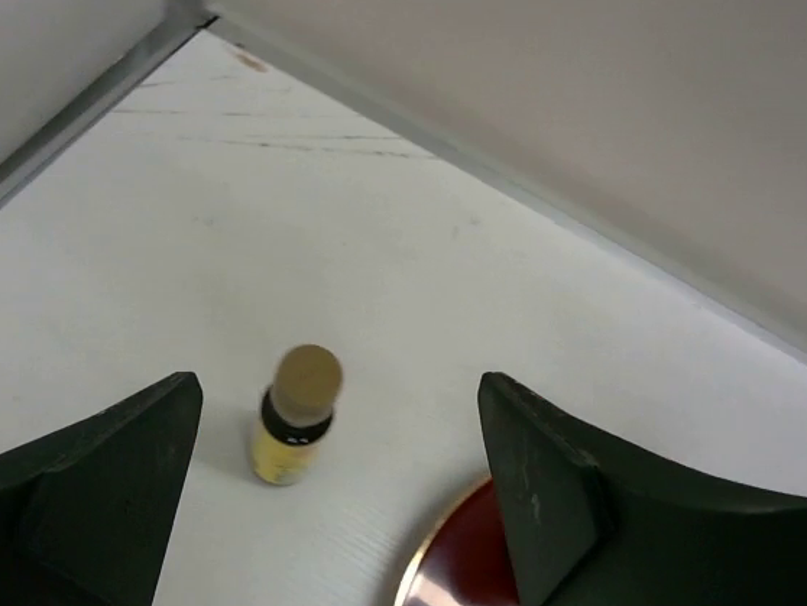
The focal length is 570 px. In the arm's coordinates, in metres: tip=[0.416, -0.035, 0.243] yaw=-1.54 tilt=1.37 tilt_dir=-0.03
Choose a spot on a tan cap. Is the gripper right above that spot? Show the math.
Tan cap: pixel (308, 379)
Spot straight below the gripper: (258, 516)
Offset right in the picture ≈ 0.005 m
Offset up in the picture ≈ 0.032 m
Picture right, in the arm's axes = (cos(yaw), sin(yaw)) = (cos(-1.54), sin(-1.54)) = (0.031, -1.000)
Picture up, in the arm's axes = (-sin(yaw), cos(yaw)) = (1.000, 0.031)
Move = offset right × picture right + offset up × picture up = 0.005 × (0.031, -1.000) + 0.032 × (1.000, 0.031) = (0.032, -0.004) m
Goal = tip + move = (0.416, -0.035) + (0.032, -0.004) = (0.448, -0.039) m
Length of the move = √(0.032² + (-0.004)²) = 0.032 m
Lined up (within 0.02 m)? 0.032 ≥ 0.02, so no
